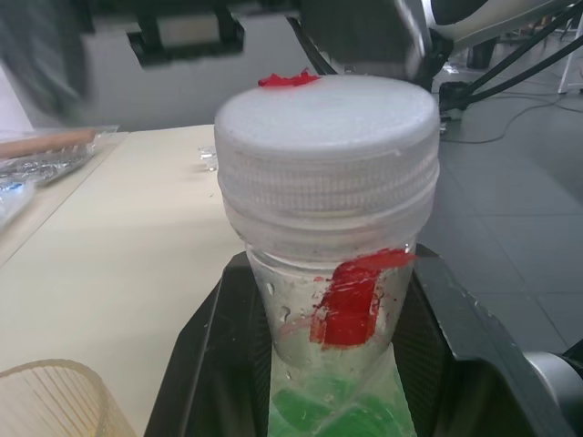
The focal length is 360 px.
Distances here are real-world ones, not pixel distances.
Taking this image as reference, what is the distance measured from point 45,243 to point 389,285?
1.349 ft

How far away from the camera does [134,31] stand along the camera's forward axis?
0.106 metres

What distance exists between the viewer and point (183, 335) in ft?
0.202

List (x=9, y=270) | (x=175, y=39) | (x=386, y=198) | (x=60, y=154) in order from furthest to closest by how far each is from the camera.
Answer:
1. (x=60, y=154)
2. (x=9, y=270)
3. (x=175, y=39)
4. (x=386, y=198)

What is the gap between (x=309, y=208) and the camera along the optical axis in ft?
0.170

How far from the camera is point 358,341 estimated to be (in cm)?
6.6

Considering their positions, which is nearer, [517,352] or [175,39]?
[517,352]

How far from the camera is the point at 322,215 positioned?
0.052 m

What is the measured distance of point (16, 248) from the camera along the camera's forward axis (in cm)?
36.2

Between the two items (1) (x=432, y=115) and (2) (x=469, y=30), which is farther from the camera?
(2) (x=469, y=30)

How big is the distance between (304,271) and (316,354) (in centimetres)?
2.0

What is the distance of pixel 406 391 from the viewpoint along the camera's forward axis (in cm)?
6.7

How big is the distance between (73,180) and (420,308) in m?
0.535

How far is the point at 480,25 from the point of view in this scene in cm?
21.8

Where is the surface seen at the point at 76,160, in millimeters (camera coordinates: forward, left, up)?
(496, 302, 83)

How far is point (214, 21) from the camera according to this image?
11.3 cm

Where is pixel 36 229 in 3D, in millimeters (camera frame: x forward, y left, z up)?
(389, 281, -11)

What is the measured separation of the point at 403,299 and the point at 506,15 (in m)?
0.223

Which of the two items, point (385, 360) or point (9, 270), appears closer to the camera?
point (385, 360)

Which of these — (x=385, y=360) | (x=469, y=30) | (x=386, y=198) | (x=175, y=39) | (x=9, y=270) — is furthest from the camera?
(x=9, y=270)

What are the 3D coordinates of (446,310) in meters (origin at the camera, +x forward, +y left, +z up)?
(0.059, -0.025, -0.015)

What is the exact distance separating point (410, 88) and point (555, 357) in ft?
1.223
